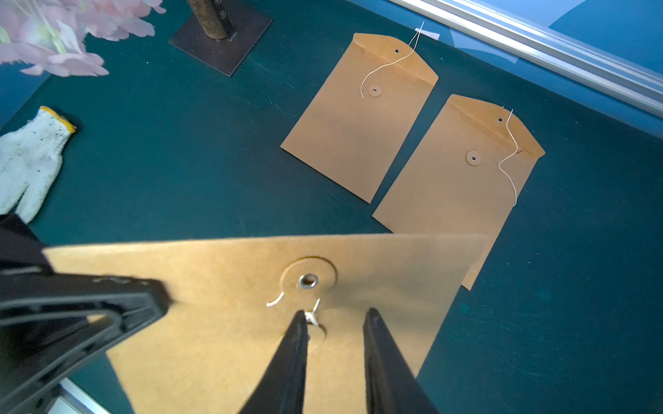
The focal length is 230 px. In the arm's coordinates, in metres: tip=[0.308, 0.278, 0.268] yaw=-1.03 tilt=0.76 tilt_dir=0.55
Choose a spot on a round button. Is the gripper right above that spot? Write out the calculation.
Round button: at (473, 157)
Where the gripper would land: (333, 317)
Gap right in the picture ≈ 0.229 m
Gap up in the picture ≈ 0.189 m
Picture right, in the arm's axes = (cos(yaw), sin(yaw)) = (cos(-1.03), sin(-1.03)) = (0.515, -0.857)
Picture up, in the arm's axes = (-sin(yaw), cos(yaw)) = (0.857, 0.515)
Move = gap right * picture right + gap up * picture up = 0.229 * (0.515, -0.857) + 0.189 * (0.857, 0.515) = (0.280, -0.099) m
Goal = tip + move = (0.308, 0.278) + (0.280, -0.099) = (0.588, 0.179) m
Distance to move = sqrt(0.280^2 + (-0.099)^2) = 0.297 m
Lined up (within 0.02 m)? 0.297 >= 0.02, so no
